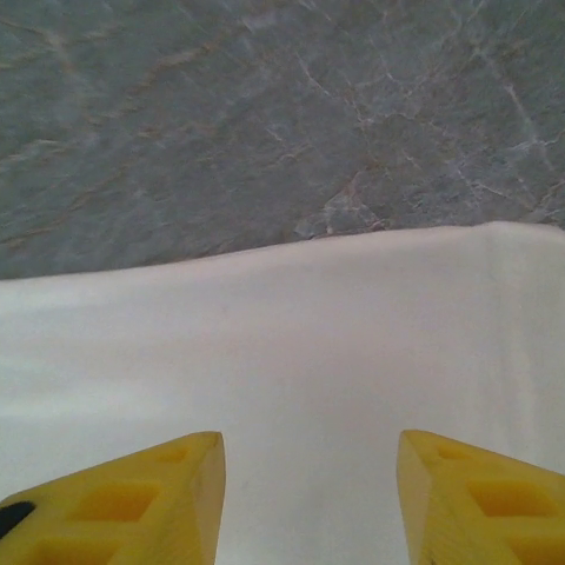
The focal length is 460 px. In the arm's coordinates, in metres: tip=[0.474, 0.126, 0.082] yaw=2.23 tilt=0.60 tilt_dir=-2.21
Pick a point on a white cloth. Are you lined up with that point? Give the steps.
White cloth: at (281, 343)
Spot straight below the gripper: (343, 407)
Offset right in the image: about -0.021 m
Offset up in the image: about 0.020 m
Image right, in the arm's axes = (cos(yaw), sin(yaw)) = (cos(2.23), sin(2.23)) = (-0.612, 0.790)
Image up, in the arm's axes = (-sin(yaw), cos(yaw)) = (-0.790, -0.612)
Move = offset right * image right + offset up * image up = -0.021 * (-0.612, 0.790) + 0.020 * (-0.790, -0.612) = (-0.003, -0.029) m
New position = tip + move = (0.474, 0.126) + (-0.003, -0.029) = (0.471, 0.097) m
Distance to move = sqrt((-0.003)^2 + (-0.029)^2) = 0.029 m
Lined up (within 0.02 m)? 0.029 >= 0.02, so no
